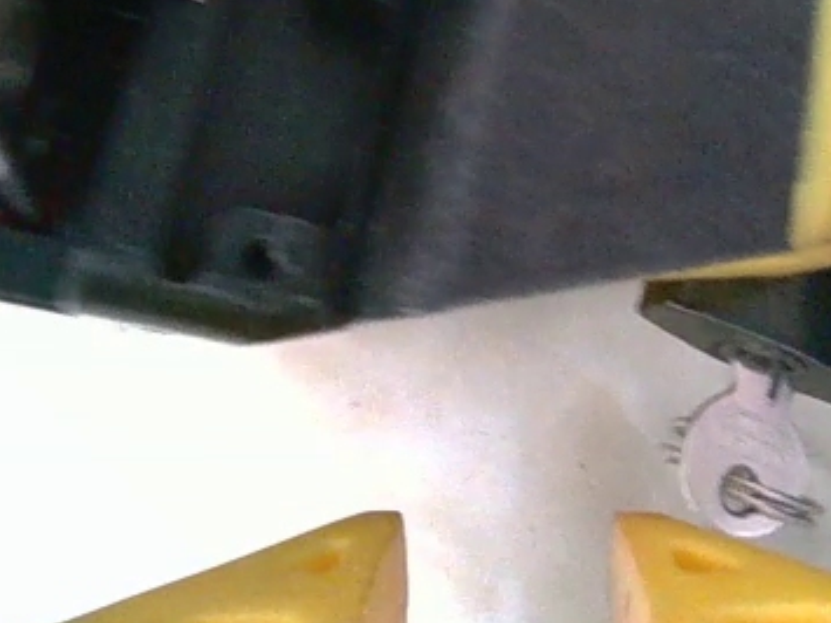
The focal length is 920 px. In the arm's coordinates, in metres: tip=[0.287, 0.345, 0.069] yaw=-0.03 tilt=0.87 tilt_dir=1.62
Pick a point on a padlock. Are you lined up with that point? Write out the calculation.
Padlock: at (811, 319)
Where the gripper would land if lowered straight down: (541, 579)
Gap right in the picture: about 0.035 m
Gap up in the picture: about 0.027 m
Picture right, in the arm's axes = (cos(yaw), sin(yaw)) = (cos(-0.03), sin(-0.03)) = (1.000, -0.030)
Picture up, in the arm's axes = (-sin(yaw), cos(yaw)) = (0.030, 1.000)
Move = gap right * picture right + gap up * picture up = 0.035 * (1.000, -0.030) + 0.027 * (0.030, 1.000) = (0.036, 0.026) m
Target = tip + move = (0.287, 0.345) + (0.036, 0.026) = (0.323, 0.371) m
Length of the move = sqrt(0.036^2 + 0.026^2) = 0.044 m
Lined up (within 0.02 m)? 0.044 >= 0.02, so no
